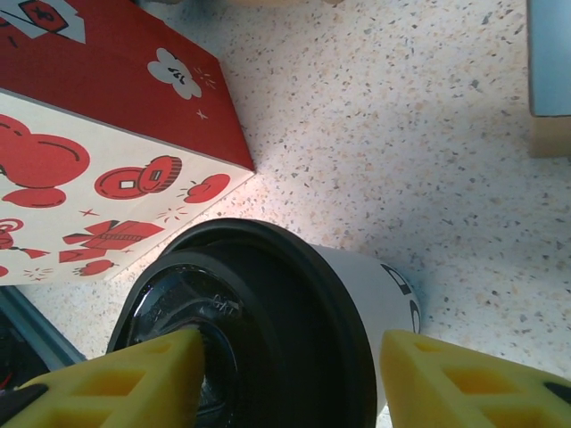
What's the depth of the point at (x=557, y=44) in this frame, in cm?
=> Somewhere near 11.5 cm.
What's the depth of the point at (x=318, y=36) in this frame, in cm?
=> Somewhere near 22.4 cm.
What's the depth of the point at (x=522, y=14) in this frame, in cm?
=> Somewhere near 15.9 cm.
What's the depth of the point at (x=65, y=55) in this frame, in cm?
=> Somewhere near 16.0 cm.
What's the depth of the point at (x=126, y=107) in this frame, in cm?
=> Somewhere near 17.4 cm.
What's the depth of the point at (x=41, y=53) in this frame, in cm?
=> Somewhere near 15.1 cm.
